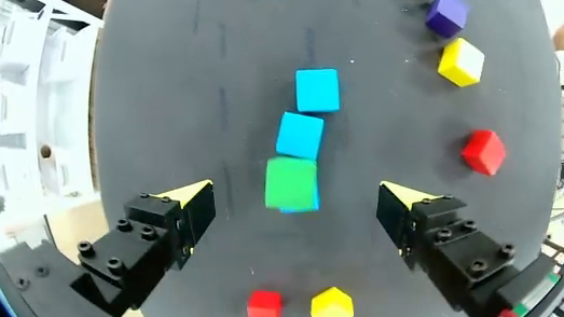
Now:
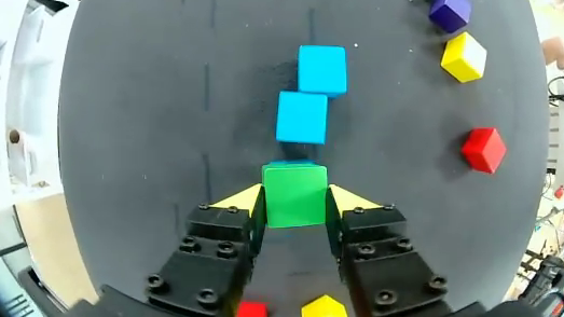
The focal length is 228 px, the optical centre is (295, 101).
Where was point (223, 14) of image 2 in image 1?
[231, 41]
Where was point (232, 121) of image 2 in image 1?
[245, 136]
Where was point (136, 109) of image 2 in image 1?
[161, 128]
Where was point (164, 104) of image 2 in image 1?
[186, 123]
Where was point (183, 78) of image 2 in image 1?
[201, 100]
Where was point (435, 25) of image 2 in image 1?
[431, 31]
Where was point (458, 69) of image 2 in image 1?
[455, 75]
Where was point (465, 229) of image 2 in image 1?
hidden
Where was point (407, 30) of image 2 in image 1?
[402, 41]
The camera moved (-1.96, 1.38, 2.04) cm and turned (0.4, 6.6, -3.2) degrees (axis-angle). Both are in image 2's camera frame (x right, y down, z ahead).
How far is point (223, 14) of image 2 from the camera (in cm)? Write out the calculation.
In image 1: (231, 41)
Lens distortion: too large to triangulate
Depth ≈ 17.3 cm
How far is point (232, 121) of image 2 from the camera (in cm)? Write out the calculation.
In image 1: (245, 136)
Lens distortion: small
Corrected for the turn = (245, 136) rotated by (-0.4, -6.6, 3.2) degrees = (215, 135)
Shift in x = 215 - 232 = -17 px
Pixels from centre = 215 - 295 = -80 px
Depth = (focal length · move right - pixels from centre · move ahead) / shift = (228 · (-1.96) - (-80) · 2.04) / (-17) = (-446.88 - (-163.2)) / (-17) = -283.68 / (-17) = 16.7 cm
